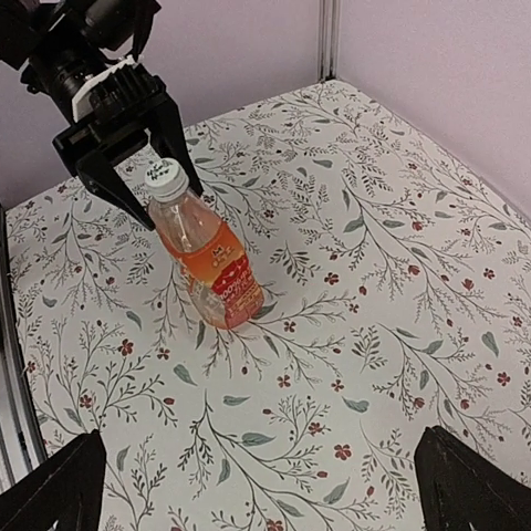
Q1. If the arm reached for the image centre instead of the white cap seen at (x=166, y=177), which way would it need to shift to reach the white cap seen at (x=166, y=177), right or left?
A1. left

Q2. Ranking the objects by how close they appear to the image's bottom edge, closest first, does the white cap seen at (x=166, y=177) rank above the bottle seen at (x=225, y=290)?
A2. no

